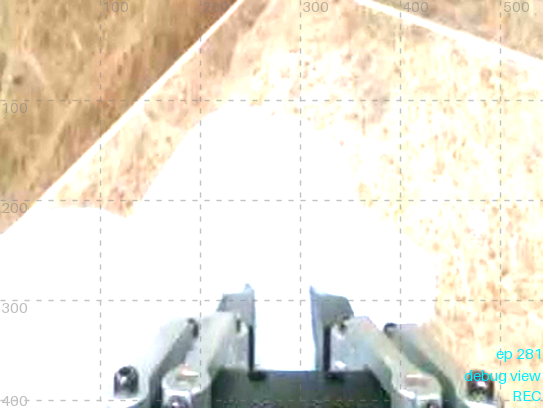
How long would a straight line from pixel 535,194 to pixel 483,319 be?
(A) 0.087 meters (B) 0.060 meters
(A) 0.087 meters

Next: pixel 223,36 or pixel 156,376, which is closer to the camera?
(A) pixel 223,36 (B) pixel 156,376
(B) pixel 156,376

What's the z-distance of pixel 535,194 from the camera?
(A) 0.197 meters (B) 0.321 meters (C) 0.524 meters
(B) 0.321 meters

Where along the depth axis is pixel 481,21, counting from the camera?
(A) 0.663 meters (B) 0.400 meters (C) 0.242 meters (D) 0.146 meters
(B) 0.400 meters

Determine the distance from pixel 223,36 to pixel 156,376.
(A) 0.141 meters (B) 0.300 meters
(B) 0.300 meters

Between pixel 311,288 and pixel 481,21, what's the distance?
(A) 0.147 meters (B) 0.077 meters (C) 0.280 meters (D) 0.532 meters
(C) 0.280 meters

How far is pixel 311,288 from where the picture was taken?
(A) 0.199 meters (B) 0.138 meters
(A) 0.199 meters

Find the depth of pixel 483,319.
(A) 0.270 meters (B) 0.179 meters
(A) 0.270 meters

